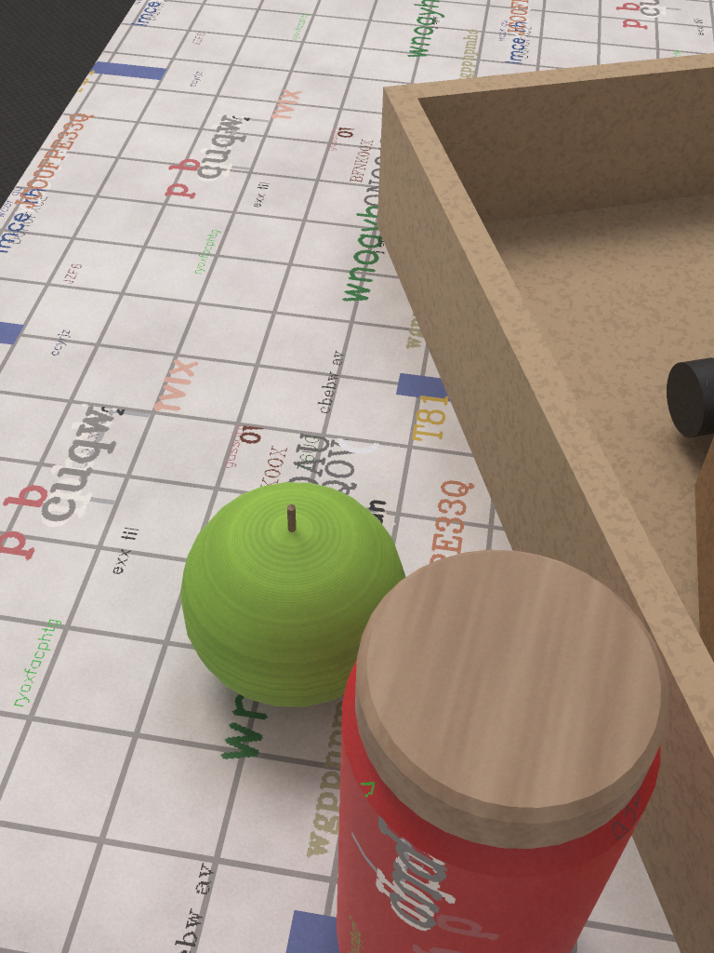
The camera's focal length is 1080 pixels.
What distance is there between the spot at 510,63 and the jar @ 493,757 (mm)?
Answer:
552
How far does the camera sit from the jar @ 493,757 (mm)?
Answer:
195
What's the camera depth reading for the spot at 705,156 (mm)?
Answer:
543
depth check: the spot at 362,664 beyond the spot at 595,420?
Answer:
Nope
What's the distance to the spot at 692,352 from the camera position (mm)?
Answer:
481
